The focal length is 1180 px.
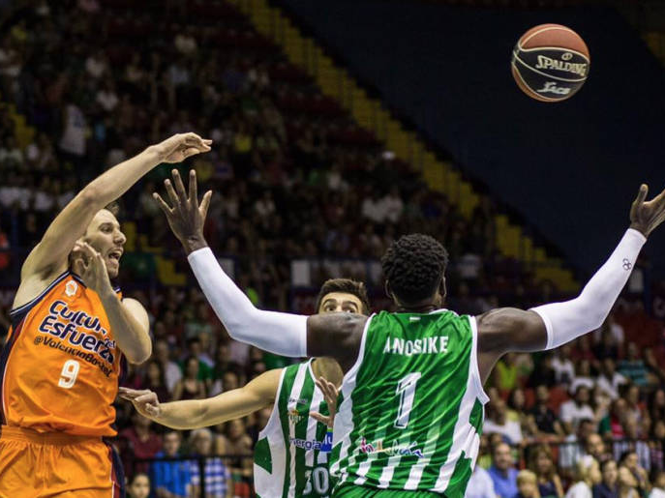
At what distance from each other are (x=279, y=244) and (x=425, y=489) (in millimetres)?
13696

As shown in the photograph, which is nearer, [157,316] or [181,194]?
[181,194]

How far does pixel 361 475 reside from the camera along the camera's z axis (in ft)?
14.0

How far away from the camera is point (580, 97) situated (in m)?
24.5

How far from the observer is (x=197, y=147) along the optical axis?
5596 mm

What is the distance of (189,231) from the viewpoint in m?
4.45

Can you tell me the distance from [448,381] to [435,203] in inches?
687

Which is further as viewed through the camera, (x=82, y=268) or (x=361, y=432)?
(x=82, y=268)

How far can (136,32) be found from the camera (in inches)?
819

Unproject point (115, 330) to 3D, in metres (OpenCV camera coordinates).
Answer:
(-0.97, 0.36, 5.30)

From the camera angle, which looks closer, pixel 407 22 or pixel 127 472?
pixel 127 472

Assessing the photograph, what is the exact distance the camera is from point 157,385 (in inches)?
501

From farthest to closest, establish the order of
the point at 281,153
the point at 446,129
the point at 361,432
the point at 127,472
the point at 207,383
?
the point at 446,129
the point at 281,153
the point at 207,383
the point at 127,472
the point at 361,432

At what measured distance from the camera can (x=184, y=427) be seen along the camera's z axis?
591 centimetres

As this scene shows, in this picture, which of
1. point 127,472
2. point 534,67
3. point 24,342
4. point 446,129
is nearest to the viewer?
point 24,342

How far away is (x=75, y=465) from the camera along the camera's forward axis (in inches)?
214

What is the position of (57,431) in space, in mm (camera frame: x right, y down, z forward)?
(-1256, 836, 5410)

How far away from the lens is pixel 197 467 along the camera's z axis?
439 inches

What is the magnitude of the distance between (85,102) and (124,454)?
8.06 m

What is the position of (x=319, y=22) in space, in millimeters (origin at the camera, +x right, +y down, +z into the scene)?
(-265, -4766, 24891)

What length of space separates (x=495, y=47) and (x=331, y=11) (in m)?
3.55

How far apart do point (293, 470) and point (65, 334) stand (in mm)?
1291

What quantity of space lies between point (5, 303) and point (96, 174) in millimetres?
3311
